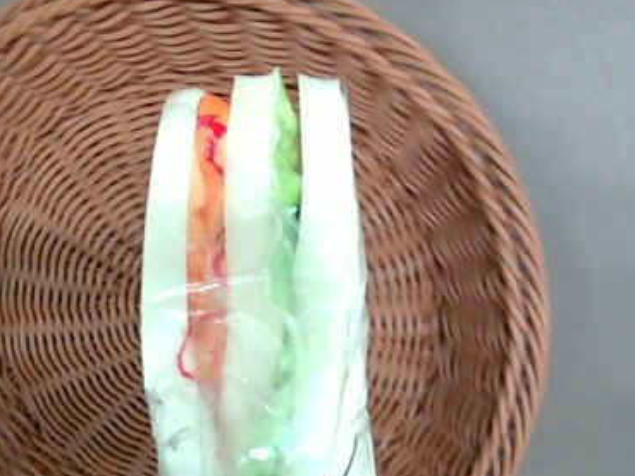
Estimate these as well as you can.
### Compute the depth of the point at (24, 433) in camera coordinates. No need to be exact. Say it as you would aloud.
Three hundred twenty-eight millimetres.

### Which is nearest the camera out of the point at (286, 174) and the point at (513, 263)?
The point at (286, 174).

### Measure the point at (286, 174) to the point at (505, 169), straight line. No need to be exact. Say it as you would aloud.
One hundred twenty-three millimetres.

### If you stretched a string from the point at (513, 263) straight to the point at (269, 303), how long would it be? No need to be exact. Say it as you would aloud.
One hundred forty-four millimetres.

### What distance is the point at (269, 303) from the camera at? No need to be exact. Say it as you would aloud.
One hundred thirty-three millimetres.

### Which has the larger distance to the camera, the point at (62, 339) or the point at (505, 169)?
The point at (62, 339).

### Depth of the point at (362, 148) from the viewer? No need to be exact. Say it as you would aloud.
Two hundred ninety-five millimetres.

